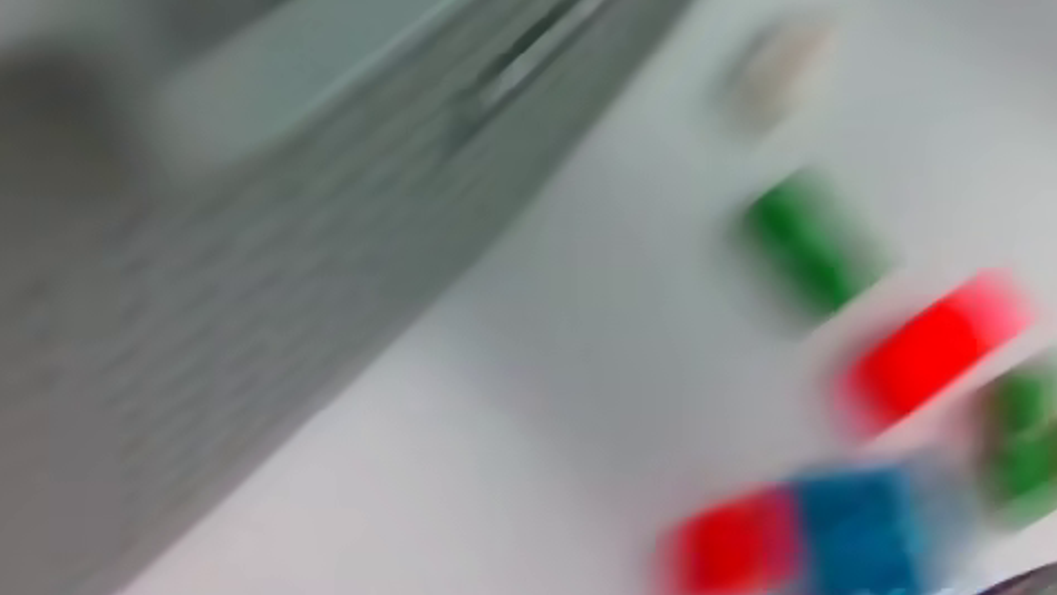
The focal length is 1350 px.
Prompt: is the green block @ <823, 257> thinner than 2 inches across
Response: Yes.

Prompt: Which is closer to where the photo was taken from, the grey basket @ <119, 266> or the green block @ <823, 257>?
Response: The grey basket, it seems.

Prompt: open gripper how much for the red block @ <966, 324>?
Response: About 0.6 inches.

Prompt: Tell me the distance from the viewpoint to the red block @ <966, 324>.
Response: About 13.3 inches.

